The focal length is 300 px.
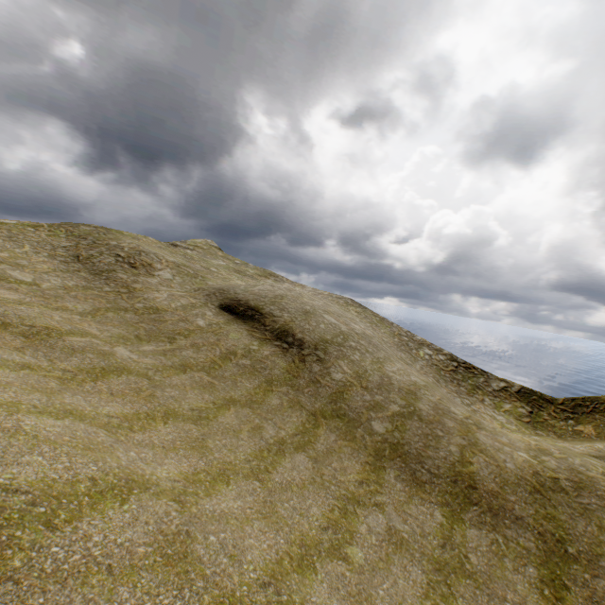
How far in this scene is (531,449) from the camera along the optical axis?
1539 cm

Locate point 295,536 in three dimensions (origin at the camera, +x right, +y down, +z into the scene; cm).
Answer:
(-19, 613, 792)

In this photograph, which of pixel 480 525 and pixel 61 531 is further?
pixel 480 525

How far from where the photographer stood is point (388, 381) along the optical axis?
18.6 metres

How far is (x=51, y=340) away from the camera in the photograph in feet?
37.9

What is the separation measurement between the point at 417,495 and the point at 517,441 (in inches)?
338

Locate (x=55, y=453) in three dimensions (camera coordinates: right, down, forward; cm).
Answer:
(-489, 298, 599)

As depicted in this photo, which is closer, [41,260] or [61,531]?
[61,531]

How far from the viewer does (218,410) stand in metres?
12.3

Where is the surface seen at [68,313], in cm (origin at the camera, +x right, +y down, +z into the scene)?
(-1151, 53, 1488)

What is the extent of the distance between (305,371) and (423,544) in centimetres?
919

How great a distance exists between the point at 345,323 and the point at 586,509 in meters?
17.5

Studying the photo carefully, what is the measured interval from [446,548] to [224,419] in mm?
8718

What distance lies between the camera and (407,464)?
12.8 metres

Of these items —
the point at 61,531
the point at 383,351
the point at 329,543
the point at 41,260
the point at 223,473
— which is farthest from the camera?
the point at 383,351

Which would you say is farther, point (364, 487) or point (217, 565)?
point (364, 487)

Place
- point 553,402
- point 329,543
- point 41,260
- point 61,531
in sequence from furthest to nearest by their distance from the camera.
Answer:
point 553,402, point 41,260, point 329,543, point 61,531

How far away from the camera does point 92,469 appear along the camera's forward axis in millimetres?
6164

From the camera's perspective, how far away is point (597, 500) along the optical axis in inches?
488

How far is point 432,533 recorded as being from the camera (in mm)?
10211

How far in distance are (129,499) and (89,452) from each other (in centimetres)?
156

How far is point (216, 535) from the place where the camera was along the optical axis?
20.8 ft

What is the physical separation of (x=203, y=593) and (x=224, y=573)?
599 mm
